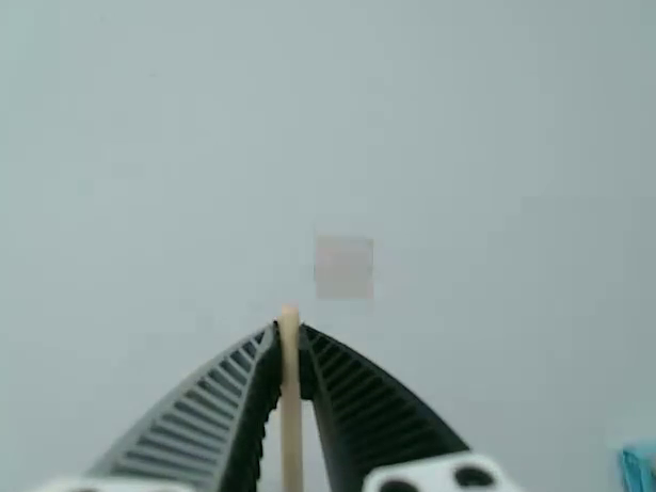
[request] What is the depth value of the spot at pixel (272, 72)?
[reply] 0.352 metres
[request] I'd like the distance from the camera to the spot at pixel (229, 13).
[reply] 0.349 metres
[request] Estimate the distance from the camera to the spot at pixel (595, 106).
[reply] 0.388 metres
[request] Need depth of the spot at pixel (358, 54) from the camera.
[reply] 0.356 metres
